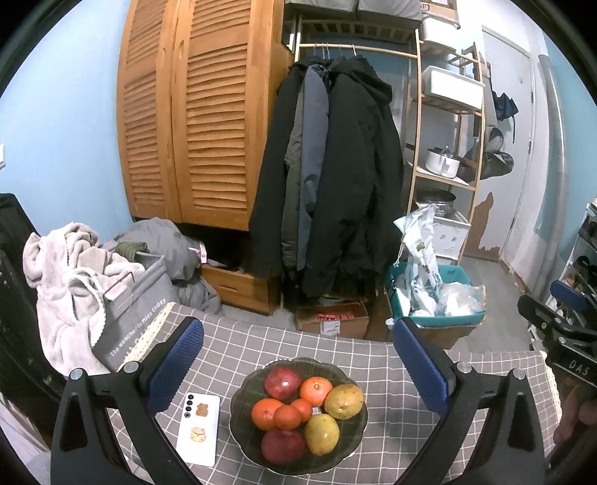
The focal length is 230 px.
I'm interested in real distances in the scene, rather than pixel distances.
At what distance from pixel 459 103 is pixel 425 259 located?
0.60 metres

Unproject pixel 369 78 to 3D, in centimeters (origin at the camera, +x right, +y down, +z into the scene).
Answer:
(21.5, -51.4, 51.2)

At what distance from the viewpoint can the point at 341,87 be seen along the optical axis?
0.50 meters

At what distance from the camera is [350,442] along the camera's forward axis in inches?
10.94

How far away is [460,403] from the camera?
0.04m

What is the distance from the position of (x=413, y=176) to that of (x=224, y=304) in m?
1.01

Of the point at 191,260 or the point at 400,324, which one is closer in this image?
the point at 400,324

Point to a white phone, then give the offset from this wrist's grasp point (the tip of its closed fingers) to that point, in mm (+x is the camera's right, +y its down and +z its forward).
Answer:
(197, 432), offset (-180, 294, 158)

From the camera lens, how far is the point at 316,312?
0.91 metres

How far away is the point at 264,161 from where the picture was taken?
0.64 m

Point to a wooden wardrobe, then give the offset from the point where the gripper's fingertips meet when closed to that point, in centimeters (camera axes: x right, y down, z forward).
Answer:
[194, 112], offset (-35.5, -51.8, 49.5)

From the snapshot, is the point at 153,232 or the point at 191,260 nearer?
the point at 153,232

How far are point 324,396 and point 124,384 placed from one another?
38.2 centimetres

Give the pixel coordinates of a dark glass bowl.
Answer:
(238, 406)

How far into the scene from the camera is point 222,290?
3.283 ft

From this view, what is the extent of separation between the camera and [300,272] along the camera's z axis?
0.76m

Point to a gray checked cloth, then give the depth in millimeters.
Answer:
(388, 373), 407 millimeters

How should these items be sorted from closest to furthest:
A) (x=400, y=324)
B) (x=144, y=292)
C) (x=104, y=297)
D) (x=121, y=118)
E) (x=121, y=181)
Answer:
(x=400, y=324) < (x=104, y=297) < (x=144, y=292) < (x=121, y=118) < (x=121, y=181)

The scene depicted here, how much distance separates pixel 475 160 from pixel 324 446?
1069mm

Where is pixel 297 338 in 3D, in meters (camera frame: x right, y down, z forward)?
(0.002, 0.197, 0.498)

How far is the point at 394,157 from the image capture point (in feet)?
2.00
